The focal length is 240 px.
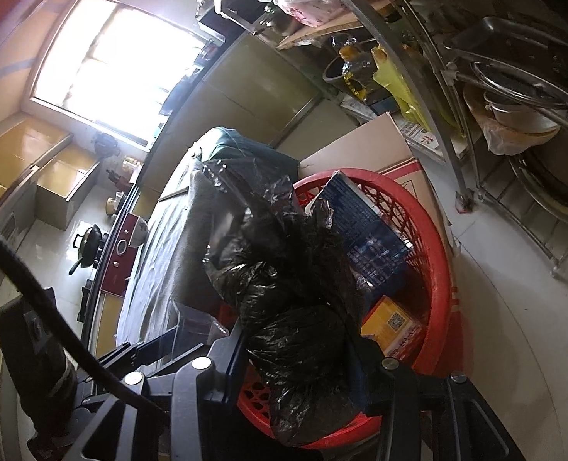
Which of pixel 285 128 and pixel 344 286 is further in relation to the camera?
pixel 285 128

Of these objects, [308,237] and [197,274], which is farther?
[197,274]

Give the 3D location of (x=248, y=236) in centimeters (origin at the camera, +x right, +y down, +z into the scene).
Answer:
(-1.4, 0.2, 9.0)

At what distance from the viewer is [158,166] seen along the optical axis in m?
1.489

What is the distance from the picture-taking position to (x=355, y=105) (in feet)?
2.769

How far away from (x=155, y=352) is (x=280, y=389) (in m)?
0.152

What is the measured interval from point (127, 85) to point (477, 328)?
8.726 feet

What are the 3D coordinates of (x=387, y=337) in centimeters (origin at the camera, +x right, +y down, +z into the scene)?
(9.4, 9.6, 18.6)

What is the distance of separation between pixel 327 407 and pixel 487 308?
23.52 inches

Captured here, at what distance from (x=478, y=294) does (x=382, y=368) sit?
60.4 cm

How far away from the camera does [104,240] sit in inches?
46.85

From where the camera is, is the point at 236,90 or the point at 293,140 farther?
the point at 293,140

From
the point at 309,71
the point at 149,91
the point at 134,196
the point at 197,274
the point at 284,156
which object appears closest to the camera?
the point at 197,274

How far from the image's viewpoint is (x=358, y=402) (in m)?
0.061

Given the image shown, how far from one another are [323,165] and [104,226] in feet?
6.679

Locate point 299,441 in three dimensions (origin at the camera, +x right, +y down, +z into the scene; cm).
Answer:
(0.6, 8.6, 6.9)

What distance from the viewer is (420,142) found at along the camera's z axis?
53.3cm

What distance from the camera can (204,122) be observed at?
1381 millimetres

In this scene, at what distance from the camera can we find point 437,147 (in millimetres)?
487

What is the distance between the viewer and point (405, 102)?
1.624 feet

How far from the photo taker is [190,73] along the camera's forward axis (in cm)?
132.3

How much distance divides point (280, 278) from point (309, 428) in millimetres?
65

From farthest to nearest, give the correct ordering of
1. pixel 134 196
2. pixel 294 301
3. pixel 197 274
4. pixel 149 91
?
pixel 149 91, pixel 134 196, pixel 197 274, pixel 294 301
